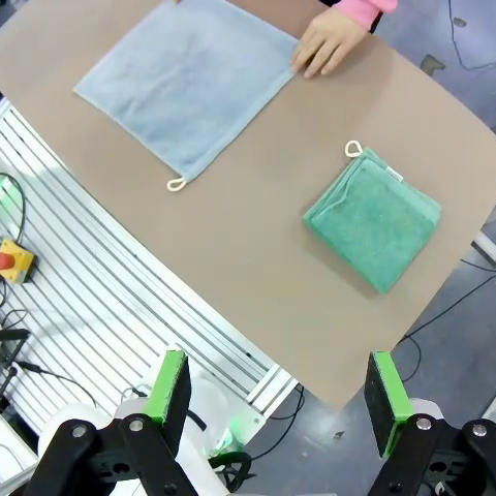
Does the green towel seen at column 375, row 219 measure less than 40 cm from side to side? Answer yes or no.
Yes.
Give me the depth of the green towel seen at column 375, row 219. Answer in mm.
586 mm.
